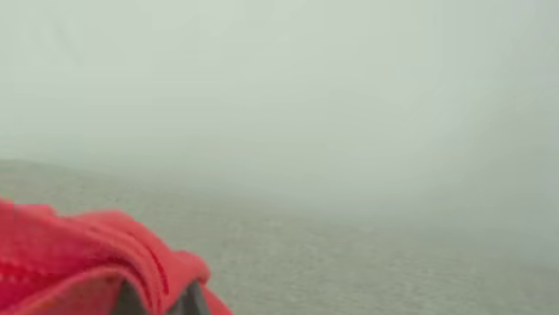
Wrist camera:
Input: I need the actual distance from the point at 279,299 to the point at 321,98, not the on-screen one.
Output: About 20.0 centimeters apart.
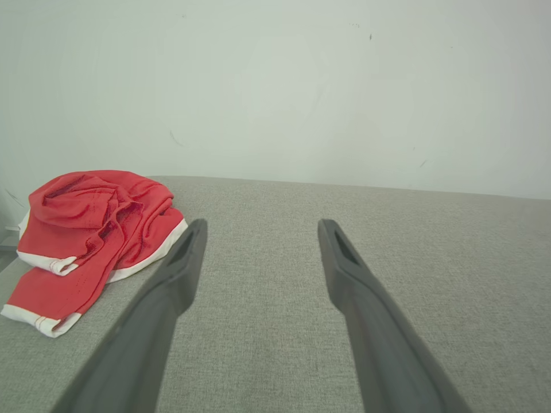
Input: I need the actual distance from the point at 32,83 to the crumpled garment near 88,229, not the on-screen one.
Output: About 48.4 centimeters apart.
